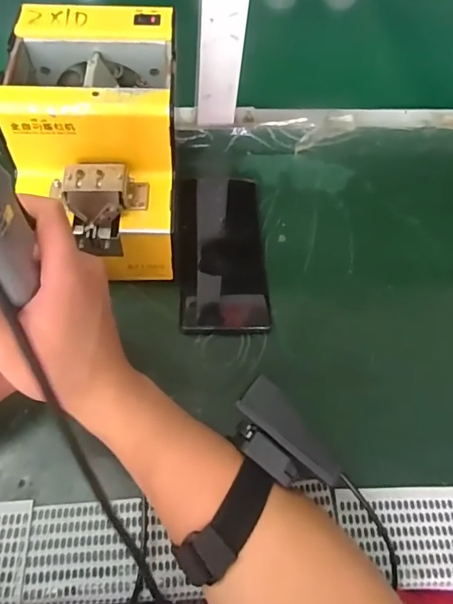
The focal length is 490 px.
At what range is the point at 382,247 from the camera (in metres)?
0.455

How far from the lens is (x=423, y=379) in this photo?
0.407 m

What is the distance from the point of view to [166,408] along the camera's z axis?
0.304 meters

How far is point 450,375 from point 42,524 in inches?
12.70

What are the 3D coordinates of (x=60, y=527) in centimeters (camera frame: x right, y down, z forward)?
(-11.0, 14.5, 33.4)

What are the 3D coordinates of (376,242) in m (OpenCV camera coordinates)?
(0.139, -0.058, 0.457)

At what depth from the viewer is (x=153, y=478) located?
0.947ft

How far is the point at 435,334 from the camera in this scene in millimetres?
420

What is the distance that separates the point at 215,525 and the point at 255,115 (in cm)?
41.1

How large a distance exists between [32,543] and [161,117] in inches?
11.51

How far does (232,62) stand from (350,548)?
0.394m

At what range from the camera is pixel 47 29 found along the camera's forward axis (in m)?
0.353

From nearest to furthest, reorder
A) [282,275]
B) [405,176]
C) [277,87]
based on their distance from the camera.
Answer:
1. [282,275]
2. [405,176]
3. [277,87]

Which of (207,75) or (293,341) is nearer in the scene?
(293,341)

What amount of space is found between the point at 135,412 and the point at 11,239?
121 mm

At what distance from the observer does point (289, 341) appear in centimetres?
40.1

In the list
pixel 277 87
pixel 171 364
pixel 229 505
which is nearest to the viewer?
pixel 229 505

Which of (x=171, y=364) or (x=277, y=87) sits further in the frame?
(x=277, y=87)

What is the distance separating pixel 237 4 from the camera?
0.386 meters

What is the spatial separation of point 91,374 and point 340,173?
1.108 ft

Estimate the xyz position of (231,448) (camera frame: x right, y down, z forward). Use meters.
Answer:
(0.002, 0.085, 0.300)

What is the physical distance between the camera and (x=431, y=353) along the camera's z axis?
0.414 metres

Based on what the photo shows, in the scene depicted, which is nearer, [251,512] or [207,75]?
[251,512]
